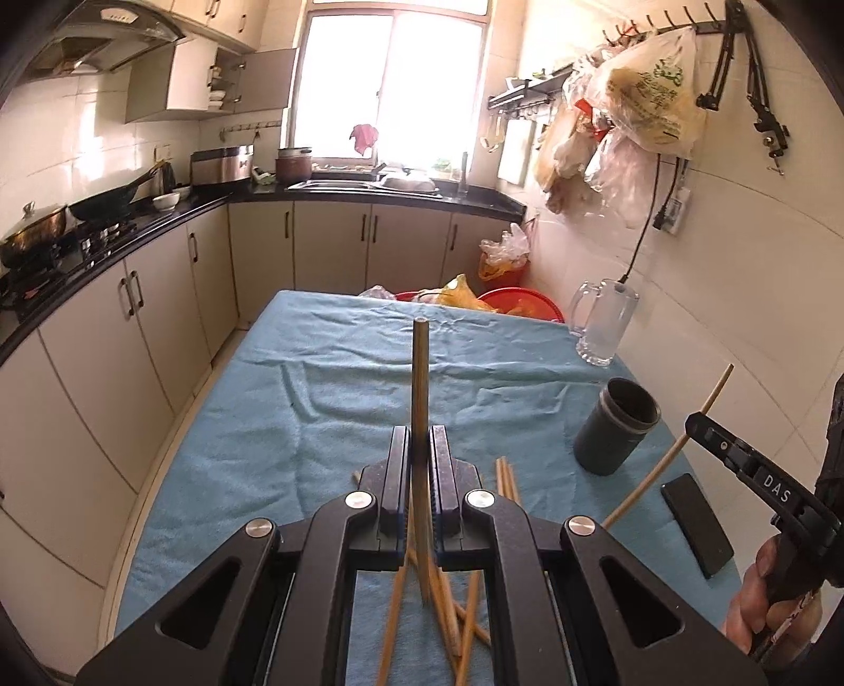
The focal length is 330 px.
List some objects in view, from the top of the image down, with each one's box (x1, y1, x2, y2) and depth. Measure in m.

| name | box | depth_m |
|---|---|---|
| white plastic bag | [534, 103, 580, 192] | 0.836 |
| white plastic bag | [553, 113, 597, 179] | 0.802 |
| pink cloth | [349, 125, 379, 156] | 1.443 |
| white plastic bag | [584, 127, 657, 230] | 0.590 |
| metal cooking pot | [190, 145, 254, 186] | 1.123 |
| white bowl | [152, 192, 180, 212] | 0.970 |
| white plastic bag | [480, 223, 530, 266] | 1.221 |
| yellow plastic bag | [436, 274, 497, 312] | 0.898 |
| clear glass mug | [568, 279, 639, 367] | 0.504 |
| dark gray cup | [573, 377, 660, 475] | 0.295 |

